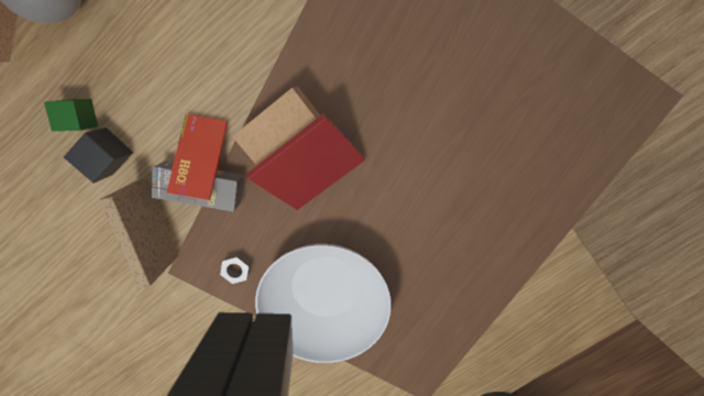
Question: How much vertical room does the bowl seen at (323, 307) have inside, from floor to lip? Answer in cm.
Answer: 4.5 centimetres

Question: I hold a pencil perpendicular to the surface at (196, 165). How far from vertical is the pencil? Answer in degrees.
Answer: 27 degrees

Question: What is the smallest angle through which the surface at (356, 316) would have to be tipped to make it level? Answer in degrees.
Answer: 40 degrees

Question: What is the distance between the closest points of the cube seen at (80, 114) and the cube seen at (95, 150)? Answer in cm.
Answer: 0.7 centimetres

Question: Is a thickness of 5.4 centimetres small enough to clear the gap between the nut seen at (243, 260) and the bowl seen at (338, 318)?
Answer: No

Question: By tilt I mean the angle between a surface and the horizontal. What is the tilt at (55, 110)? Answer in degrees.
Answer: 0 degrees

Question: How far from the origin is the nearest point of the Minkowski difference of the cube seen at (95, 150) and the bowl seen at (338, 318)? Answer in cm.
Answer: 20.3 centimetres

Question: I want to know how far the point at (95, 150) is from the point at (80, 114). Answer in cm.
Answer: 4.2 centimetres

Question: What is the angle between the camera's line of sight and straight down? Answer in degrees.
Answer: 18 degrees

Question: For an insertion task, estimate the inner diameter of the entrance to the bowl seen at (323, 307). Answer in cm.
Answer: 15.7 centimetres

